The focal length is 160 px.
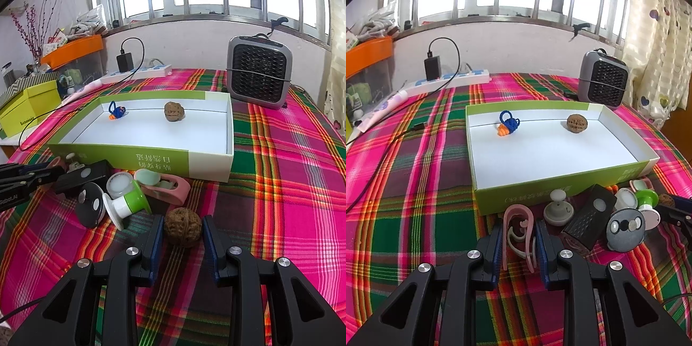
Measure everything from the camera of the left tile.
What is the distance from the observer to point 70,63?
0.43 m

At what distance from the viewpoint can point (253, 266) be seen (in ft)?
0.20

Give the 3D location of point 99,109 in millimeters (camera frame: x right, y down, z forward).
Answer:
(-144, -124, 279)

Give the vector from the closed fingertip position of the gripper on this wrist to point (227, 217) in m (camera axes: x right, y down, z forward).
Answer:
(0.038, -0.004, 0.001)

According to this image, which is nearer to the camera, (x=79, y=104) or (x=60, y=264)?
(x=60, y=264)

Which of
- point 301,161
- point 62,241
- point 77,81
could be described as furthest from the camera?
point 77,81

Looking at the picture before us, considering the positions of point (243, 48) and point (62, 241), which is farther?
point (243, 48)

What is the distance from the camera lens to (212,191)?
0.15m

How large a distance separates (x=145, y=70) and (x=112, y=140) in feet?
1.13

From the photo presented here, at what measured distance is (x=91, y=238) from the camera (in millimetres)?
127

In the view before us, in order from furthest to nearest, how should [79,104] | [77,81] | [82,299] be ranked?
[77,81] > [79,104] > [82,299]

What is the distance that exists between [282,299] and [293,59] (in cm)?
67.5

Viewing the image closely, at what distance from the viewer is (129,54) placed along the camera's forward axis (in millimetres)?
429

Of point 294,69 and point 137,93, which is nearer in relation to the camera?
point 137,93

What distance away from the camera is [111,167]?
17.7cm

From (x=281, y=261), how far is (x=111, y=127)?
270 mm

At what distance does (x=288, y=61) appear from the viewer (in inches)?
6.62

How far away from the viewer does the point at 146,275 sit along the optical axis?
0.214 feet

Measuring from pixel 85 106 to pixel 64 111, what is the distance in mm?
82

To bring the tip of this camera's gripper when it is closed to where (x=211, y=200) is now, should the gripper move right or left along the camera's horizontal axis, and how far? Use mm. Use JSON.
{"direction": "right", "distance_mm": 26}

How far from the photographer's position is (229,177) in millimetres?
156

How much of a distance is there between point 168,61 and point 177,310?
2.278ft

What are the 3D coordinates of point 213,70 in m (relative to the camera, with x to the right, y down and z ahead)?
(0.133, -0.348, 0.461)

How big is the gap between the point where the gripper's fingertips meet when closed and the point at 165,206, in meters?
0.02

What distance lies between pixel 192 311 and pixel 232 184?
117mm

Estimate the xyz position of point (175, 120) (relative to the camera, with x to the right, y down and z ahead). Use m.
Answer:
(0.003, -0.077, 0.234)

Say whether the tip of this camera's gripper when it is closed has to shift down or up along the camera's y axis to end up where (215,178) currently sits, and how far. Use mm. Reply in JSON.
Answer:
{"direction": "up", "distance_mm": 35}
